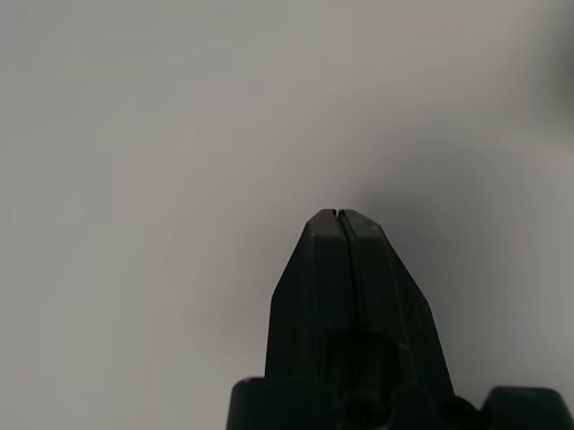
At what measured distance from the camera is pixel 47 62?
0.267 m

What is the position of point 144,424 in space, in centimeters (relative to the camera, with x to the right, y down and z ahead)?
(-5.9, 8.7, 18.9)

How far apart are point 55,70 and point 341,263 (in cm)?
24.3

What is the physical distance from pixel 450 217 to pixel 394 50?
0.226ft

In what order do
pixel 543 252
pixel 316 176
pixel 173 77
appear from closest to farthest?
pixel 543 252 → pixel 316 176 → pixel 173 77

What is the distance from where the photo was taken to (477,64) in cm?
15.5

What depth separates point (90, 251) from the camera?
0.729 feet

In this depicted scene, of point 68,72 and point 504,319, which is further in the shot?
point 68,72

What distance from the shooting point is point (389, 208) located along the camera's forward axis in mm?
161

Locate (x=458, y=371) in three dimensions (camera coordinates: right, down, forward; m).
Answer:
(0.055, 0.050, 0.142)

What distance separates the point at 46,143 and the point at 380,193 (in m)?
0.192

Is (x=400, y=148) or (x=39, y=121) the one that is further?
(x=39, y=121)

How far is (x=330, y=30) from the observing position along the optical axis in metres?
0.185

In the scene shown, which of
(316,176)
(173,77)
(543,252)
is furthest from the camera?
(173,77)

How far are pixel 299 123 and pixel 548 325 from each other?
0.376 feet

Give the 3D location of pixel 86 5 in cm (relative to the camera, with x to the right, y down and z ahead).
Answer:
(-11.5, -12.1, 26.0)

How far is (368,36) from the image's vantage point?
0.177 m

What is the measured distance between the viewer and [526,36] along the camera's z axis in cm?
14.9

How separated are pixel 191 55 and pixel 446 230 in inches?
5.71

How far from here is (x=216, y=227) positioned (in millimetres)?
192

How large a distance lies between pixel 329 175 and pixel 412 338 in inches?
4.10

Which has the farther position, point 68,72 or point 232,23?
point 68,72

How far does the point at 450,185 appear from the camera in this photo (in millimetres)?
153
